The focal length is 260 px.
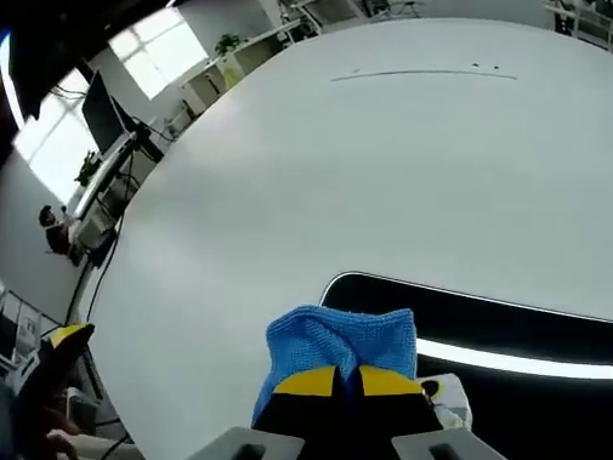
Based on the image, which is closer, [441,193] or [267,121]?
[441,193]

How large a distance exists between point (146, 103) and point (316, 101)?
4704 millimetres

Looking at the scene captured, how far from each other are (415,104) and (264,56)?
398.2 cm

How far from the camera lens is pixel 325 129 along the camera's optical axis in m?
0.291

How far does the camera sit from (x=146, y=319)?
241mm

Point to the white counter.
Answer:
(416,165)

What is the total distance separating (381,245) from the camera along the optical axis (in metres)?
0.169

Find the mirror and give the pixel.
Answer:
(514, 372)

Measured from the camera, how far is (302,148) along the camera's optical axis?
28.5cm

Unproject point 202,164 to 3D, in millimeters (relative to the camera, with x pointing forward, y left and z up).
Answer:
(403, 180, 114)

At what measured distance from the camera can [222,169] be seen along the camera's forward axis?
1.140ft

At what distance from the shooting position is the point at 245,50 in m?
3.043

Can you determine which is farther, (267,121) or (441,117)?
(267,121)

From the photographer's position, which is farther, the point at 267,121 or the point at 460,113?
the point at 267,121

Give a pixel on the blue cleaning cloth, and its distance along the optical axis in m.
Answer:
[339, 341], 0.103 m

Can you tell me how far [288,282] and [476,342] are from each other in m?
0.133

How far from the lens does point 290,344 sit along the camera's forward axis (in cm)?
11.5

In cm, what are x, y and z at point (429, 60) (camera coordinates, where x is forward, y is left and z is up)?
(33.1, -19.8, 30.1)

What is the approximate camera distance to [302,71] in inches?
20.20

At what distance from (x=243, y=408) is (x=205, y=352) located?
0.196ft
